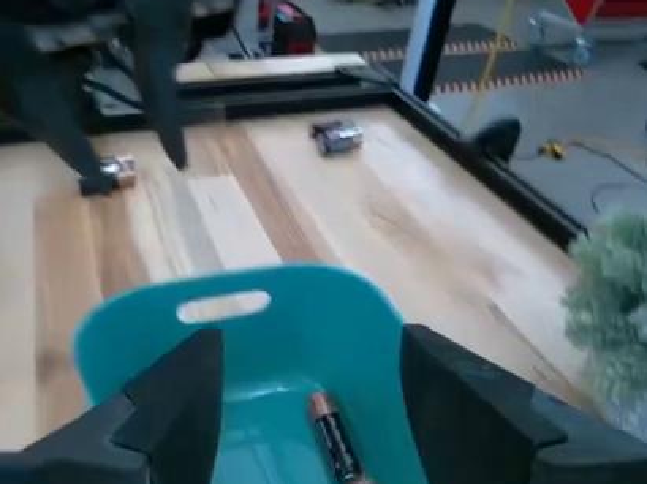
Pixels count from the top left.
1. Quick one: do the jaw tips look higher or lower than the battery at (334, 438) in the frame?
higher
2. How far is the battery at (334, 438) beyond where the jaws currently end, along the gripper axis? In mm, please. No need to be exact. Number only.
116
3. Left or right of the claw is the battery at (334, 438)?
right
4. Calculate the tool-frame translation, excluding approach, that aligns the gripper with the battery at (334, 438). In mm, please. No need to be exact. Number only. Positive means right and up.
(28, -120)
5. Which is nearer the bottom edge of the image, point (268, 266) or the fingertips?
the fingertips
